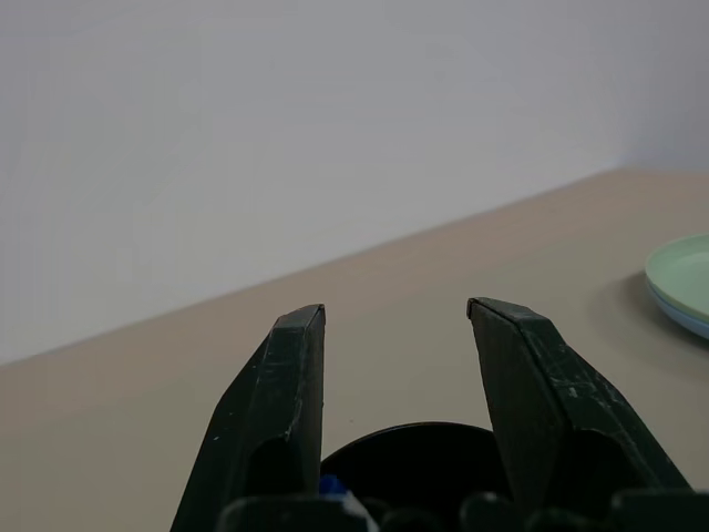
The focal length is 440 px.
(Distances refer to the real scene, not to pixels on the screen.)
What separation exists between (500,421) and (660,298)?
34.2 cm

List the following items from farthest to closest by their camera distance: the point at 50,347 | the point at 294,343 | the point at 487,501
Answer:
the point at 50,347 > the point at 294,343 > the point at 487,501

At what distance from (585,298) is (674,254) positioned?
9.2cm

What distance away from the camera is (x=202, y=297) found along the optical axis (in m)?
0.564

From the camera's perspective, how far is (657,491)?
0.057m

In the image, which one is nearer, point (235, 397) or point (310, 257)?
point (235, 397)

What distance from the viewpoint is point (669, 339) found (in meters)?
0.344

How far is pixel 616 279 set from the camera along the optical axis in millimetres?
440

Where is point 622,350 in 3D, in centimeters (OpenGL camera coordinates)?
(21.0, -6.6, -34.3)

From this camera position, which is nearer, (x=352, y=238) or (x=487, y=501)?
(x=487, y=501)

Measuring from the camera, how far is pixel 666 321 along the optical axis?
365 millimetres

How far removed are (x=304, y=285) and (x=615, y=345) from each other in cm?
36.7

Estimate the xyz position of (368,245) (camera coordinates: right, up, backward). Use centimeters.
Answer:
(2.0, 3.2, -64.1)

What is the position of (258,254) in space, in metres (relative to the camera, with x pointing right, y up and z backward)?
(-0.124, 0.017, -0.574)

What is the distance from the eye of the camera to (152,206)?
0.502 metres

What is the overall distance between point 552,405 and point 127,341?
55.3 cm

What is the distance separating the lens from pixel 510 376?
0.259 feet

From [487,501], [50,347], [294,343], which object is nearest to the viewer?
[487,501]

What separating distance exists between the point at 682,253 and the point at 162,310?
57.3 cm

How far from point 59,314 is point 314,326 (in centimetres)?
53.7

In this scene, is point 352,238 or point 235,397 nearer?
point 235,397

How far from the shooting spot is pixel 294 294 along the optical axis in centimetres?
56.8

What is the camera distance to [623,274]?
0.447 meters
